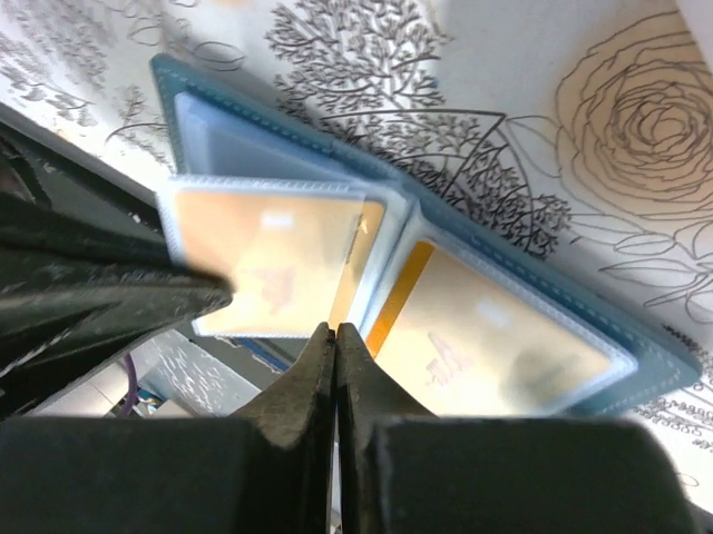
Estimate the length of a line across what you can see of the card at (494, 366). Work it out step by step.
Actual size ~ 5.6 cm
Endpoints: (388, 298), (553, 404)
Size in pixels = sqrt((553 - 388)**2 + (404 - 298)**2) = 196 px
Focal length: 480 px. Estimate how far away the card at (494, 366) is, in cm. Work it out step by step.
Distance from the camera = focal length * actual size / size in pixels = 480 * 5.6 / 196 = 13.7 cm
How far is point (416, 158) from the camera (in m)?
0.117
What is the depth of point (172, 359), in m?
0.434
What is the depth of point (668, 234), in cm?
9.3
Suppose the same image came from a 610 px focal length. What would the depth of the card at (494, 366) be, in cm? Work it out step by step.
Distance from the camera = focal length * actual size / size in pixels = 610 * 5.6 / 196 = 17.4 cm
